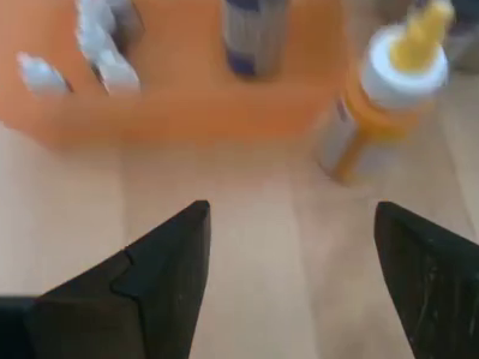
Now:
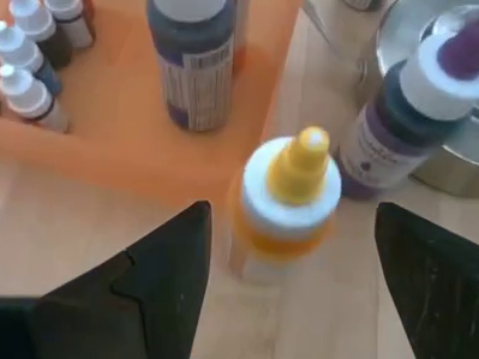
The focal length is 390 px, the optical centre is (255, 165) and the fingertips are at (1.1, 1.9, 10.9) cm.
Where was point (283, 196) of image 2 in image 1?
[407, 67]
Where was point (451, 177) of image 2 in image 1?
out of view
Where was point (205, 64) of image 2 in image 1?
[275, 4]
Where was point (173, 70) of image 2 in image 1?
[240, 19]
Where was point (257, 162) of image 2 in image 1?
[381, 45]
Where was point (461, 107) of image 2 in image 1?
out of view
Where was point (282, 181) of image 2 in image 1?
[408, 54]
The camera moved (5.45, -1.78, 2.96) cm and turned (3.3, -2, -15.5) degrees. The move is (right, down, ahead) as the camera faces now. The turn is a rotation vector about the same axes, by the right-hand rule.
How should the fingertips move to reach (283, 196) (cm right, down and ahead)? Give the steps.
Match in image 1: (407, 67)
Lens distortion: small
Corrected for the turn = (407, 67) rotated by (-3.3, 2, 15.5) degrees = (439, 135)
Shift in x = 439 - 283 = 156 px
Pixels from centre = 439 - 255 = 184 px
Depth = (focal length · move right - pixels from centre · move ahead) / shift = (390 · 5.45 - 184 · 2.96) / 156 = (2125.5 - 544.64) / 156 = 1580.86 / 156 = 10.1 cm
Right of the camera = (x - centre x) · depth / focal length = (283 - 255) · 10.1 / 390 = 0.7 cm
Down from the camera = (y - centre y) · depth / focal length = (196 - 165) · 10.1 / 390 = 0.8 cm
From the fingertips = (right, down, depth) - fingertips = (0.7, 0.8, 10.1) - (1.1, 1.9, 10.9) = (-0.4, -1.1, -0.8) cm
Is that point where the fingertips would close? maybe
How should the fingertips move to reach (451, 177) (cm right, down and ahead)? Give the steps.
Match in image 1: out of view, so can't triangulate
Depth by eye ≈ 19.9 cm
Right of the camera = (x - centre x) · depth / focal length = (451 - 255) · 19.9 / 390 = 10.0 cm
Down from the camera = (y - centre y) · depth / focal length = (177 - 165) · 19.9 / 390 = 0.6 cm
From the fingertips = (right, down, depth) - fingertips = (10.0, 0.6, 19.9) - (1.1, 1.9, 10.9) = (8.9, -1.3, 9.0) cm
Is that point where the fingertips would close? no
